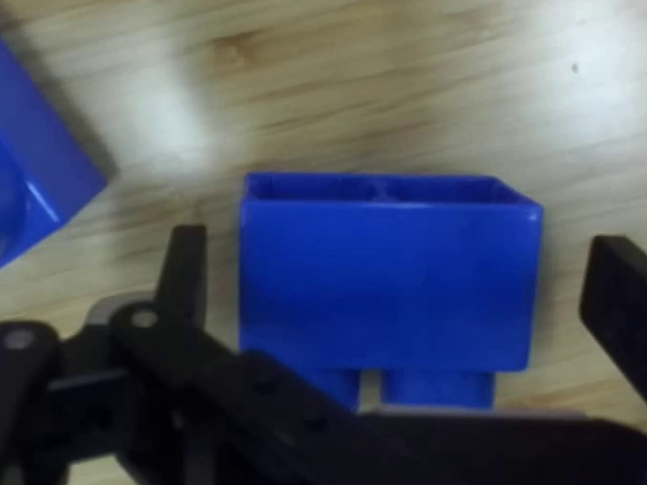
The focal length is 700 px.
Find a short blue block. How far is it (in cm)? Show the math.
Location: (391, 259)
Endpoints: (239, 288), (534, 293)
Size in the image = √((534 − 239)² + (293 − 288)²) = 295 px
Physical size ≈ 6.2 cm
Depth = focal length × physical size ÷ size in the image = 700 × 6.2 ÷ 295 = 14.7 cm
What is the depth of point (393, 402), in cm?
15.7
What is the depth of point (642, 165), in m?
0.17
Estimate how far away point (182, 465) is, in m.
0.10
